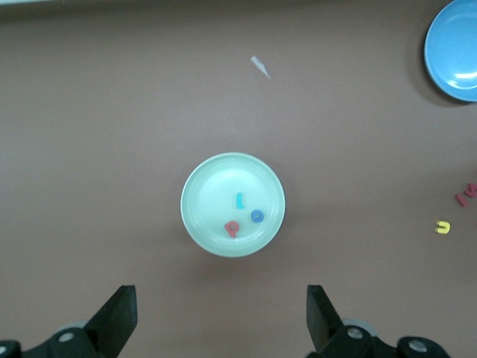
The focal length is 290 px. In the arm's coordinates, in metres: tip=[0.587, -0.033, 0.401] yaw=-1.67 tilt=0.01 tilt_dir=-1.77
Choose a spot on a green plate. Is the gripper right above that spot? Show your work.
Green plate: at (232, 201)
Spot straight below the gripper: (233, 195)
Error right in the image ≈ -0.001 m
Error up in the image ≈ -0.011 m
Image right, in the arm's axes = (cos(yaw), sin(yaw)) = (cos(-1.67), sin(-1.67)) = (-0.099, -0.995)
Image up, in the arm's axes = (-sin(yaw), cos(yaw)) = (0.995, -0.099)
Move = error right * image right + error up * image up = -0.001 * (-0.099, -0.995) + (-0.011) * (0.995, -0.099) = (-0.011, 0.002) m
Target = tip + move = (0.587, -0.033) + (-0.011, 0.002) = (0.576, -0.031) m
Length of the move = sqrt((-0.011)^2 + 0.002^2) = 0.011 m
Lined up (within 0.02 m)? 0.011 < 0.02, so yes
